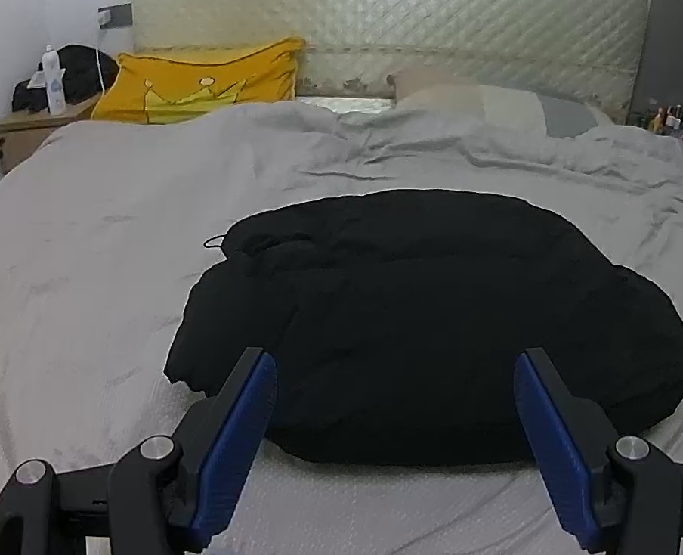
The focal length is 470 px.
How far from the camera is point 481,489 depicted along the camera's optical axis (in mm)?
392

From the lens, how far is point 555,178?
91.4 cm

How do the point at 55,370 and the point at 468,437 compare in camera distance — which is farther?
the point at 55,370

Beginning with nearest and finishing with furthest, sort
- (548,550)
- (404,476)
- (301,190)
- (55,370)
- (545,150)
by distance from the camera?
(548,550)
(404,476)
(55,370)
(301,190)
(545,150)

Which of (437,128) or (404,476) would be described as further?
(437,128)

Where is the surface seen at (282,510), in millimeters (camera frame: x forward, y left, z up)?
(389, 59, -214)

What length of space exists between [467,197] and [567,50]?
43.13 inches

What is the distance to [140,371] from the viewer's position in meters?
0.50

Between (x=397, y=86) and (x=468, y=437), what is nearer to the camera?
(x=468, y=437)

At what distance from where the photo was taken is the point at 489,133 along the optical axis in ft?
3.21

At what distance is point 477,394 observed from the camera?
0.37 m

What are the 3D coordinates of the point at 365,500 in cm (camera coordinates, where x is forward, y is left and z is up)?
(39.6, -1.7, -20.6)

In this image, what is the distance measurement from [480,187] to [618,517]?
876 mm

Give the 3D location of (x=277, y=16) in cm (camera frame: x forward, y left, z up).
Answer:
(127.9, 22.0, 80.1)

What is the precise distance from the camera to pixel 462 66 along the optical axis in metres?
1.33

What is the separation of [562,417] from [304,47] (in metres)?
1.46

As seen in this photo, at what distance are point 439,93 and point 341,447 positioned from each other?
1.02 m

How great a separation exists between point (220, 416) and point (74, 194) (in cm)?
93.5

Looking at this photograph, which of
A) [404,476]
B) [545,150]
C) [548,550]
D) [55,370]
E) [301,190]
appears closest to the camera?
[548,550]

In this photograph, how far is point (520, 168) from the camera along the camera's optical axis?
3.080 feet

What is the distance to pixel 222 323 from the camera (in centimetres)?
42.7

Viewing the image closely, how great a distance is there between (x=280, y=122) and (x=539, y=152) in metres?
0.59

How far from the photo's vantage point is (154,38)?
4.341 ft
